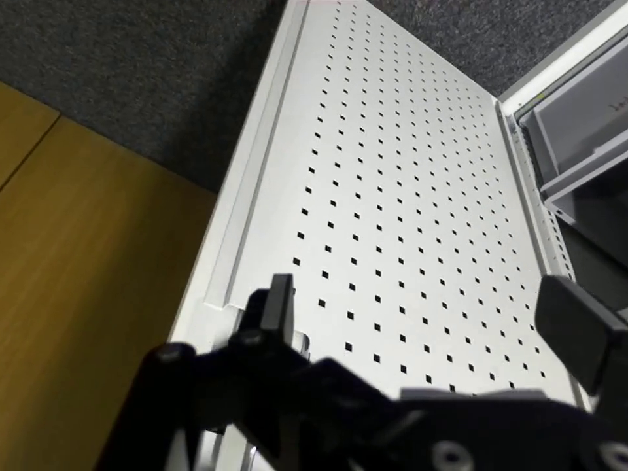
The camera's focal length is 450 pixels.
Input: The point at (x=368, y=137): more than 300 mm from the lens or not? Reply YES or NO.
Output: YES
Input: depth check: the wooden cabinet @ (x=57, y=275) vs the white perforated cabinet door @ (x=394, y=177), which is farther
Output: The wooden cabinet is farther.
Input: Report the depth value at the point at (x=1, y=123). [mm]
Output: Looks like 1338 mm.
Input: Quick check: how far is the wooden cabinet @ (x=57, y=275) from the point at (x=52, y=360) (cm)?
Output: They're about 22.7 cm apart.
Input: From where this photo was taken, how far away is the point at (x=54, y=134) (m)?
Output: Maybe 1.409 m.
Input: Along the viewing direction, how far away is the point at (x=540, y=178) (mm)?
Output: Around 1027 mm.
